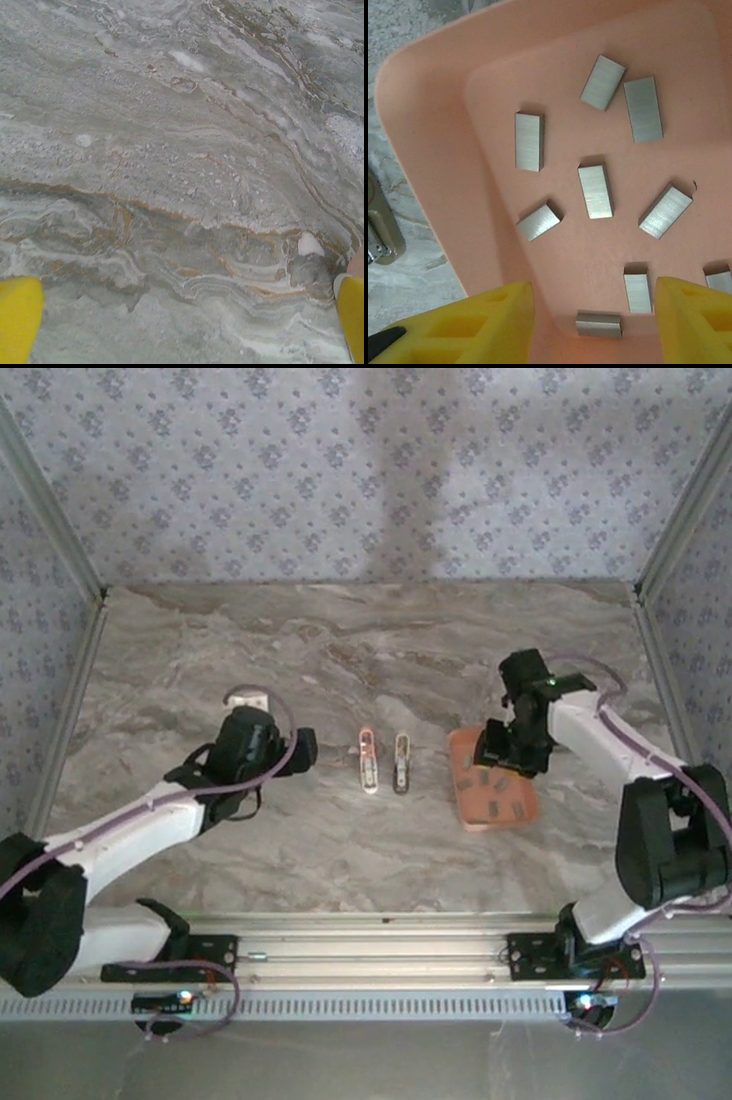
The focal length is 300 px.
To face the salmon tray @ <428, 148> head-on, the arm should shift in its camera frame up.
Relative to the end effector, the salmon tray @ <428, 148> falls on the left.
The axial distance from the jaws to the salmon tray @ <428, 148> is 41 millimetres.
